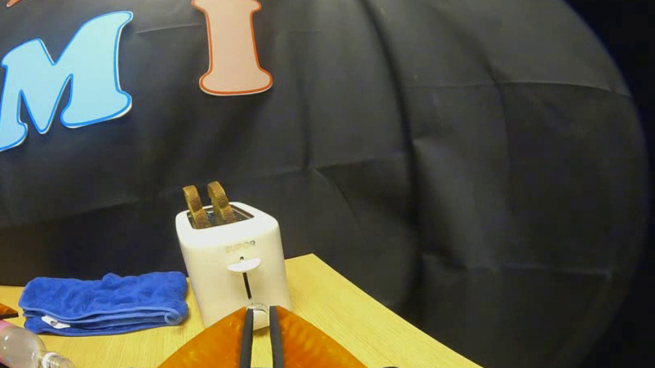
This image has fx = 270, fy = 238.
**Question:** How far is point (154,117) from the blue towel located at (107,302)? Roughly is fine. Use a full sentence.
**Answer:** Measured point to point, point (154,117) and the blue towel located at (107,302) are 394mm apart.

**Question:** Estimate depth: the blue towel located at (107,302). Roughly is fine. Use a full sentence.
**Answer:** The camera sees the blue towel located at (107,302) at a depth of 261mm.

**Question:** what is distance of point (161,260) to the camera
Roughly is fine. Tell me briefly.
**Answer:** Point (161,260) lies at roughly 423mm from the camera.

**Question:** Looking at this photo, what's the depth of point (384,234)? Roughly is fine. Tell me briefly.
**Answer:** The depth of point (384,234) is 571mm.

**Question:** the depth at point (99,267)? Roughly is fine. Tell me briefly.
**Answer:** In this image, the depth of point (99,267) is roughly 343mm.

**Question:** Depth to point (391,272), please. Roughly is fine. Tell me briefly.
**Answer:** Point (391,272) has a depth from the camera of 564mm.

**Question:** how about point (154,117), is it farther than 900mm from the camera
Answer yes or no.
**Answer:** no

